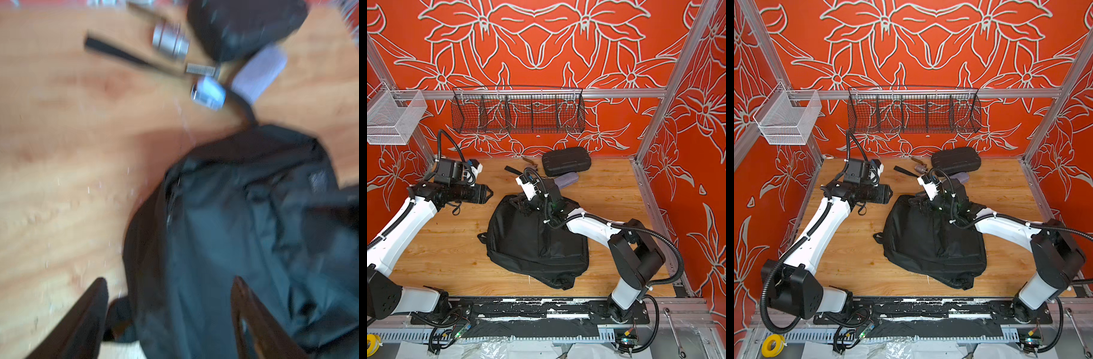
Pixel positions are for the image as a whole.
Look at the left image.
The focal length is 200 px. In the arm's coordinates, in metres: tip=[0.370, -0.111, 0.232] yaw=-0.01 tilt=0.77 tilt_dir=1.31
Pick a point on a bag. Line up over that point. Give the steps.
Bag: at (233, 217)
Where the gripper would land: (131, 253)
Offset right in the picture ≈ 0.162 m
Offset up in the picture ≈ 0.048 m
Picture right, in the arm's axes = (cos(yaw), sin(yaw)) = (cos(-0.01), sin(-0.01)) = (1.000, -0.010)
Picture up, in the arm's axes = (-sin(yaw), cos(yaw)) = (0.010, 1.000)
Move = offset right * picture right + offset up * picture up = 0.162 * (1.000, -0.010) + 0.048 * (0.010, 1.000) = (0.162, 0.046) m
Target = tip + move = (0.370, -0.111) + (0.162, 0.046) = (0.532, -0.065) m
Distance to move = sqrt(0.162^2 + 0.046^2) = 0.168 m
Already lined up (within 0.02 m)? 0.168 >= 0.02, so no
